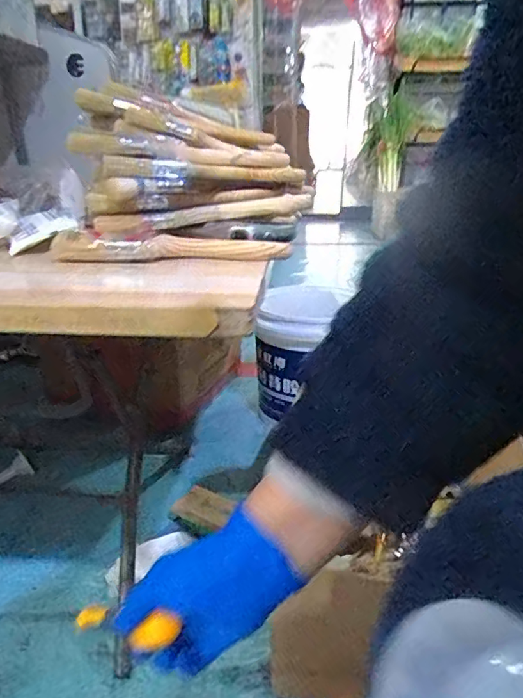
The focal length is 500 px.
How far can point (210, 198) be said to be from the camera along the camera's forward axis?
1.590ft

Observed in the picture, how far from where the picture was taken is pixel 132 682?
0.56 metres

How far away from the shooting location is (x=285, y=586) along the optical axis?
1.023 ft

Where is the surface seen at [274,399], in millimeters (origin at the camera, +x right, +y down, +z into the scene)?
(27, 102, 1023)

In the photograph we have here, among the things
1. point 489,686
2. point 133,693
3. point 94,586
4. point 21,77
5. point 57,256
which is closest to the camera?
point 489,686

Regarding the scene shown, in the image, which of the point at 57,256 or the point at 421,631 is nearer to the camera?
the point at 421,631

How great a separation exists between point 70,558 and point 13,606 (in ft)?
0.32

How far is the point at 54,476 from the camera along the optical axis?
0.92 m

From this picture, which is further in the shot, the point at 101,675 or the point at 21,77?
the point at 21,77

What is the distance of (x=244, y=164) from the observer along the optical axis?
0.49m

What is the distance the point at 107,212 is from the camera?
448 mm

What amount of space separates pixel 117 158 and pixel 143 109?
0.10 meters

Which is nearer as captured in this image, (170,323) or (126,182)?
(170,323)

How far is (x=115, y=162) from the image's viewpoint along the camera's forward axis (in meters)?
0.43

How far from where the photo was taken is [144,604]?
0.34 meters

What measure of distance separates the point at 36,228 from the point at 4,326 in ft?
0.58

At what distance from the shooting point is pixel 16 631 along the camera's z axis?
24.66 inches

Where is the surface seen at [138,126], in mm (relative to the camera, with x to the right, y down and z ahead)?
(-119, -215, 489)

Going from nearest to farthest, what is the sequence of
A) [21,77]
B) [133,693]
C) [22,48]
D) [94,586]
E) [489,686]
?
[489,686], [133,693], [94,586], [22,48], [21,77]

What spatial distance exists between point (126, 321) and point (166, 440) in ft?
2.48

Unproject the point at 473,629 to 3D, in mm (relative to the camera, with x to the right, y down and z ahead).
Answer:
(36, 48, 86)

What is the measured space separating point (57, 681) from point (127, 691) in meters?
0.08

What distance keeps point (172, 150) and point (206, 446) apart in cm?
67.0
